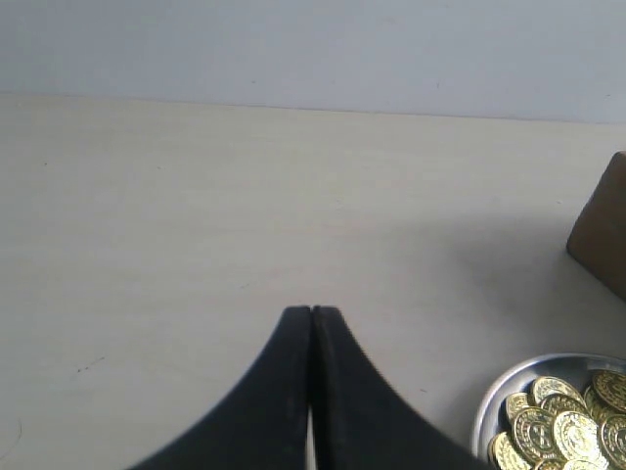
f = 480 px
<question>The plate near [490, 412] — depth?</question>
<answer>0.279 m</answer>
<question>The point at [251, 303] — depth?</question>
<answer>0.359 m</answer>
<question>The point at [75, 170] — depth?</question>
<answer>0.494 m</answer>
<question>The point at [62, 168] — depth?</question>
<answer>0.493 m</answer>
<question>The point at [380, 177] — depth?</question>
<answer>0.529 m</answer>
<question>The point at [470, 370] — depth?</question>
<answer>0.324 m</answer>
